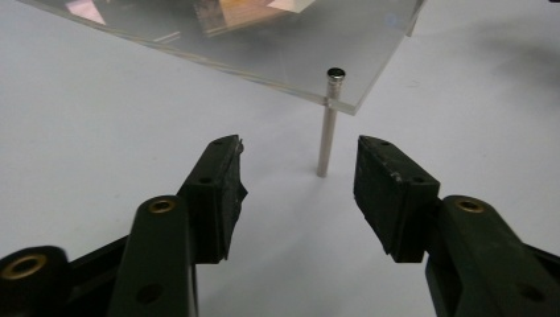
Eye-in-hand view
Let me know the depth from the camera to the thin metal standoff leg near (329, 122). Around 14.2 cm
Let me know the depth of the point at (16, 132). Around 15.8 cm
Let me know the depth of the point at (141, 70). Around 20.3 cm
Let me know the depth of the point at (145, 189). Around 15.0 cm
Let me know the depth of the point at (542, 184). Around 19.7 cm
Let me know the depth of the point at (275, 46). Around 24.4 cm
